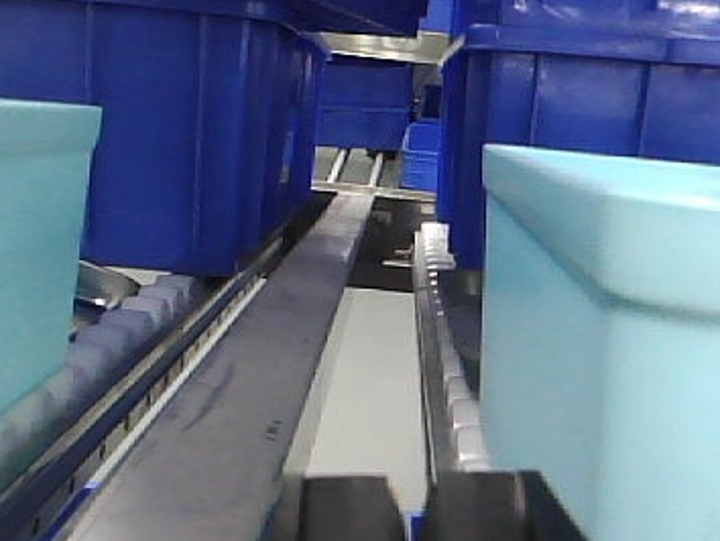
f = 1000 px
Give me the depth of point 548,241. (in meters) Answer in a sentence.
That's 0.241 metres.
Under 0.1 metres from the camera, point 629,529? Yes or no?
no
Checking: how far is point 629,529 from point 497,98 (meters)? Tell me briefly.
roughly 0.413 metres
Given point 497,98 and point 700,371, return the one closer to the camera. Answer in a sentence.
Point 700,371 sits closer.
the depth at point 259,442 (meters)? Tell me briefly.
Depth: 0.353 metres.
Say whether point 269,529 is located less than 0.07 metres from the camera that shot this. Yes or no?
no
